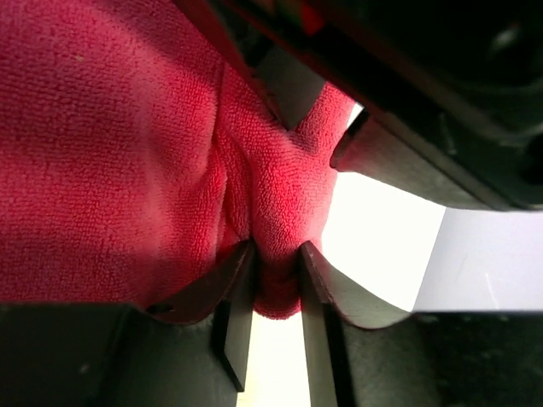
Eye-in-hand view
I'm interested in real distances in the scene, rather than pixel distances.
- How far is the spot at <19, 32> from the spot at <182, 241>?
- 7.5 cm
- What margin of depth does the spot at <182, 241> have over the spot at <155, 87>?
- 2.4 cm
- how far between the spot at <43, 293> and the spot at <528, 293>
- 60.1 cm
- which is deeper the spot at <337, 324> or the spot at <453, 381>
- the spot at <337, 324>
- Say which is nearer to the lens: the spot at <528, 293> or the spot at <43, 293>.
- the spot at <43, 293>
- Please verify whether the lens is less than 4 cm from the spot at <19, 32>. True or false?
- false
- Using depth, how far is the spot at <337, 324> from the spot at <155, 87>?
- 8.3 cm
